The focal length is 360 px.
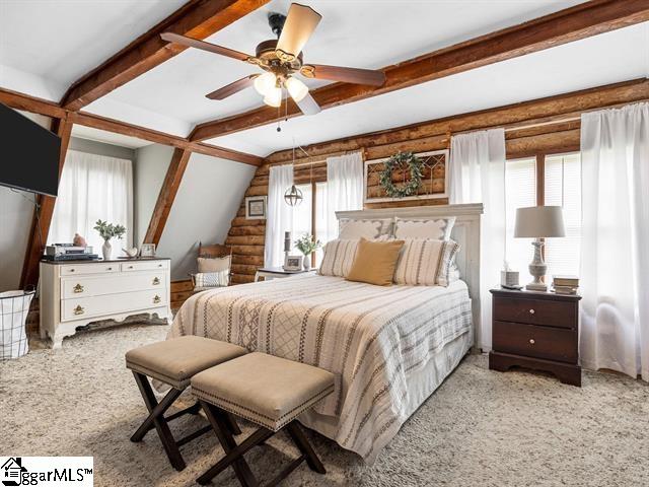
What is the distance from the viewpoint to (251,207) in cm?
577

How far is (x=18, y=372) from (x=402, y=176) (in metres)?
4.12

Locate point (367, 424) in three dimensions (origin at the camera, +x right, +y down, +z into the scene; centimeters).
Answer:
(20, 85, 168)

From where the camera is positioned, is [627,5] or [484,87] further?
[484,87]

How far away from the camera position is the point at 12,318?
3.22 meters

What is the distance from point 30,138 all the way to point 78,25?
1.08 meters

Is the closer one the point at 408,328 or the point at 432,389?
the point at 408,328

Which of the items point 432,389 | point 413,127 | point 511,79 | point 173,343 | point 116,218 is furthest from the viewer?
point 116,218

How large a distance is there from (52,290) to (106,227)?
2.93 feet

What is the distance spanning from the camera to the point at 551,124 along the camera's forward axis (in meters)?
3.39

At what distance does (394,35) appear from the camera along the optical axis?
238cm

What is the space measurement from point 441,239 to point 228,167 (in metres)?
3.36

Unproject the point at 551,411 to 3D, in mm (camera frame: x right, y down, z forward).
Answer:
(1468, 1087, 2312)

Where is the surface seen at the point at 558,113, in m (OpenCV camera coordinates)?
(2.18, -1.21, 3.32)

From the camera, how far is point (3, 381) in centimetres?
269

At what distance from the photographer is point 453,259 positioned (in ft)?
10.8

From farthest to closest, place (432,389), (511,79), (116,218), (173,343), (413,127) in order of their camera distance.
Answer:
1. (116,218)
2. (413,127)
3. (511,79)
4. (432,389)
5. (173,343)

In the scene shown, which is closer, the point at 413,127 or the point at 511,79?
the point at 511,79

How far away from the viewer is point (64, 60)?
2775mm

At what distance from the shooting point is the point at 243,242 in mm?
5930

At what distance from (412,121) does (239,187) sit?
114 inches

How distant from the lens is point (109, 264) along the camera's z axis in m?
3.97

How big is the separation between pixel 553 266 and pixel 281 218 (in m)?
3.46
